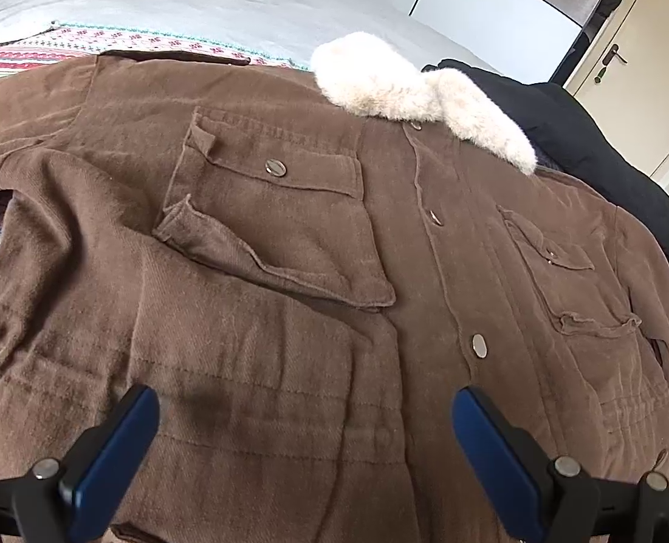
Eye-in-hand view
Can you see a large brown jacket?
Yes

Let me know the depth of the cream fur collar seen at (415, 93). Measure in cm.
About 31.4 cm

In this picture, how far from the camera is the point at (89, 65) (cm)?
About 21.3 cm

